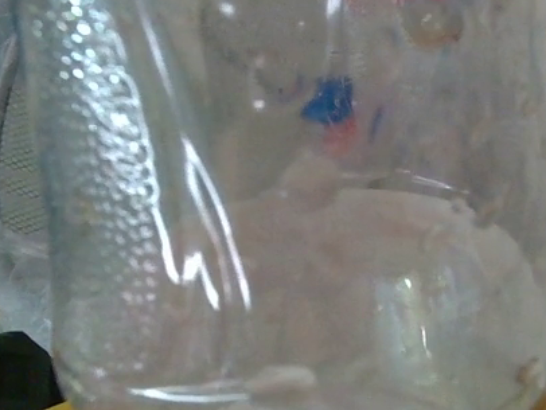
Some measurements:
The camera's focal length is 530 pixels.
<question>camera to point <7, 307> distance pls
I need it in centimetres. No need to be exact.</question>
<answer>It's 21 centimetres away.</answer>
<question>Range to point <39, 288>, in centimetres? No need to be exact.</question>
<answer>Estimated at 21 centimetres.</answer>
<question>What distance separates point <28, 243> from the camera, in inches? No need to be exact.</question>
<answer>9 inches.</answer>
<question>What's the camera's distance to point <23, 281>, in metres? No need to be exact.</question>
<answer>0.22 metres.</answer>
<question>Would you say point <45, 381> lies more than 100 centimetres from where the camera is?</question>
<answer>no</answer>
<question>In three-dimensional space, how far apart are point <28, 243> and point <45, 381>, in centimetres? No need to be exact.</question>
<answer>33 centimetres</answer>
